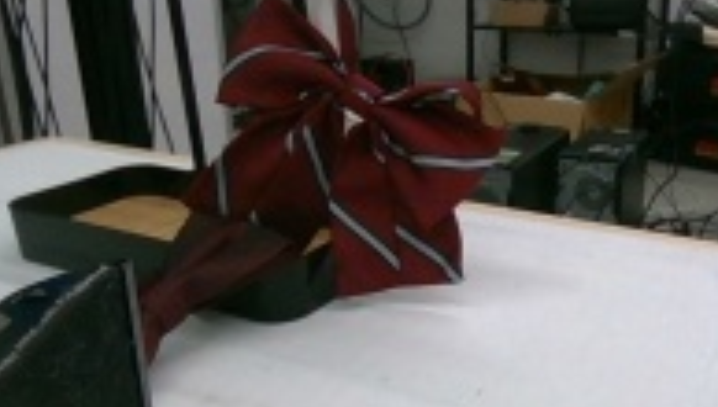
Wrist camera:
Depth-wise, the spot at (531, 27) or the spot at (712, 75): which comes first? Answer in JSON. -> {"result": "spot at (712, 75)"}
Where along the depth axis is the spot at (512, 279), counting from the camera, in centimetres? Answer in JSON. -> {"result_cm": 40.1}
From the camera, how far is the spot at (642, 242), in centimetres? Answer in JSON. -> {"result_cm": 43.8}
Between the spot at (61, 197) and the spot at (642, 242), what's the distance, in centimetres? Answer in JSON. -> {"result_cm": 33.8}
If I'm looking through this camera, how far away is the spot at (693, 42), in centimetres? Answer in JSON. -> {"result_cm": 262.7}
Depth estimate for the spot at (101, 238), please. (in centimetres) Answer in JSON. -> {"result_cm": 41.4}
